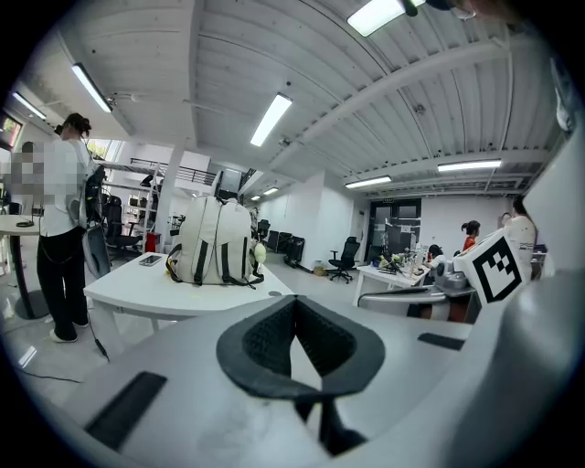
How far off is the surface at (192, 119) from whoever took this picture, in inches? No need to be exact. approximately 66 in
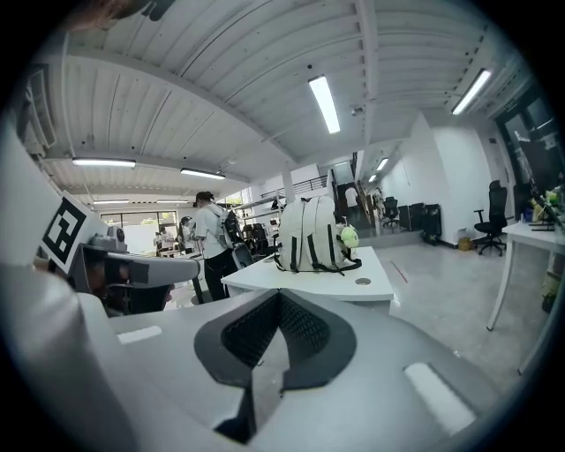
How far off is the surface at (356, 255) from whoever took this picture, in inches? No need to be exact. approximately 22 in
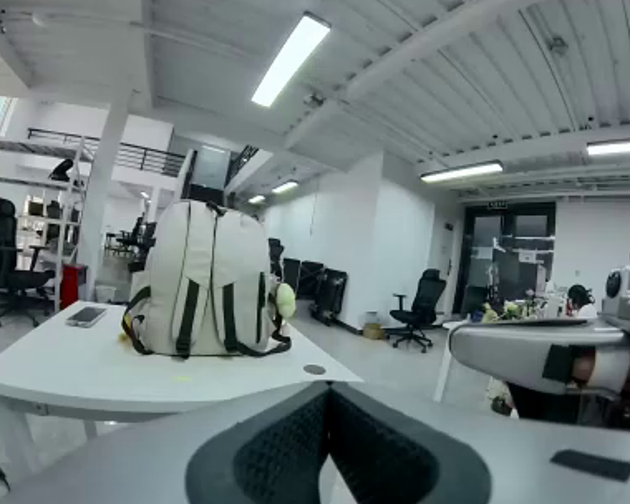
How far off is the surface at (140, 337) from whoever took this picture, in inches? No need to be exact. approximately 20 in
